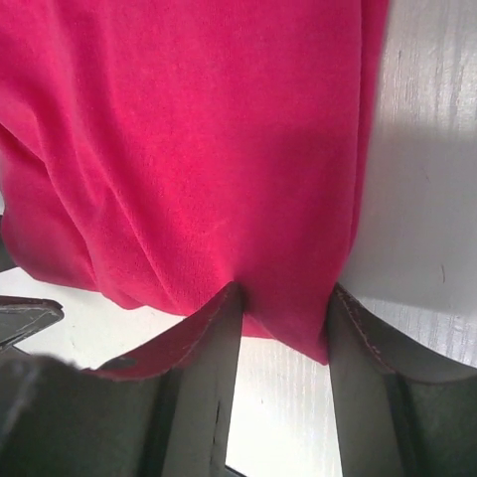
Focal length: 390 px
1. Is the cloth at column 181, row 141 found on the right side of the jaws from the camera's view? Return a boolean.
false
